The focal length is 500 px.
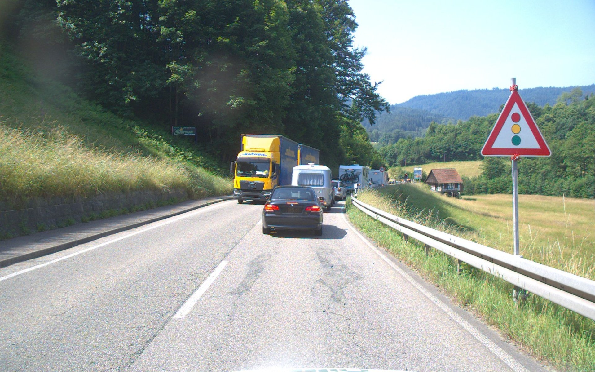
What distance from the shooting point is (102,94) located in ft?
150

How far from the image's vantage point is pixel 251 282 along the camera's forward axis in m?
7.47

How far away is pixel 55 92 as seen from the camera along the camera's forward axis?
37.8 metres

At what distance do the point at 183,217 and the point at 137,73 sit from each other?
28.5 m

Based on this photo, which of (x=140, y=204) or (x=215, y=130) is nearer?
(x=140, y=204)

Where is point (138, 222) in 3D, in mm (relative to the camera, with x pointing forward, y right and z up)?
(16565, -5425, -1232)

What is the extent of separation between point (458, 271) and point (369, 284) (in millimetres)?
1364

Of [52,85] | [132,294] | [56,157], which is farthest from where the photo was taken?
[52,85]

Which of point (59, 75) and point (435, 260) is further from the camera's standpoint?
point (59, 75)

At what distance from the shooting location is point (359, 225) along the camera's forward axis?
17030mm

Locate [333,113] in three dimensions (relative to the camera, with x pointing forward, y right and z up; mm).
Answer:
(70784, 4410, 9340)

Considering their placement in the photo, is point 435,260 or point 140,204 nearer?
point 435,260

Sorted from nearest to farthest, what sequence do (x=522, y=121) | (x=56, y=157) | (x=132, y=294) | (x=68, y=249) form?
(x=522, y=121) < (x=132, y=294) < (x=68, y=249) < (x=56, y=157)

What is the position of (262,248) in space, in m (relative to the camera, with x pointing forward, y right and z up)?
(11.35, -0.91, -1.42)

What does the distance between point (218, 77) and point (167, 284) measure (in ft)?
127

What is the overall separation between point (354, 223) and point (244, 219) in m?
4.10

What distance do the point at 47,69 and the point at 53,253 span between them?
37.8m

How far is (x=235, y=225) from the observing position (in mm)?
16886

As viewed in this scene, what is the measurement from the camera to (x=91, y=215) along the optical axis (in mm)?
16200

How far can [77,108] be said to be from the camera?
3621cm

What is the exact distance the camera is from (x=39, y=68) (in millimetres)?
41731

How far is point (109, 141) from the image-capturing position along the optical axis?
30.4m

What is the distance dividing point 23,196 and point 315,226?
7.40m
